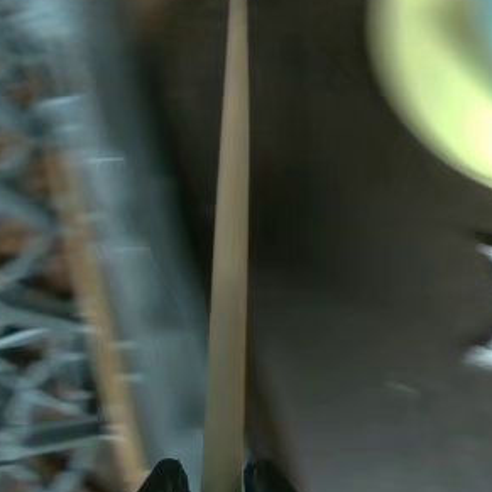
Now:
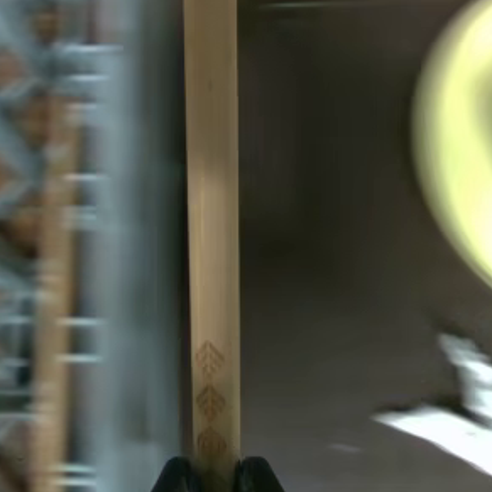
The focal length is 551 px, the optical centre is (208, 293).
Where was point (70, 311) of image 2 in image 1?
[115, 337]
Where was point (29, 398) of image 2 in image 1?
[102, 421]
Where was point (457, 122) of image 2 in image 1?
[417, 50]
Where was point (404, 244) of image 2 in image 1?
[402, 181]
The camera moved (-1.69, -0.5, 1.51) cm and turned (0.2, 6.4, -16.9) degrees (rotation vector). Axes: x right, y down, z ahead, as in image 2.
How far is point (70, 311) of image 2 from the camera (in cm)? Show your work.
Same point in image 1: (115, 337)
Lens distortion: small
Corrected for the turn = (115, 337) rotated by (-0.2, -6.4, 16.9) degrees = (42, 301)
Disparity in x = 42 - 70 = -28 px
Pixels from centre = 42 - 208 = -166 px
Depth = (focal length * move right - pixels from centre * move ahead) / disparity = (551 * (-1.69) - (-166) * 1.51) / (-28) = (-931.19 - (-250.66)) / (-28) = -680.53 / (-28) = 24.3 cm
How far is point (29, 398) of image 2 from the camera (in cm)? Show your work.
Same point in image 1: (102, 421)
Lens distortion: small
Corrected for the turn = (102, 421) rotated by (-0.2, -6.4, 16.9) degrees = (3, 380)
Disparity in x = 3 - 29 = -26 px
Pixels from centre = 3 - 208 = -205 px
Depth = (focal length * move right - pixels from centre * move ahead) / disparity = (551 * (-1.69) - (-205) * 1.51) / (-26) = (-931.19 - (-309.55)) / (-26) = -621.64 / (-26) = 23.9 cm
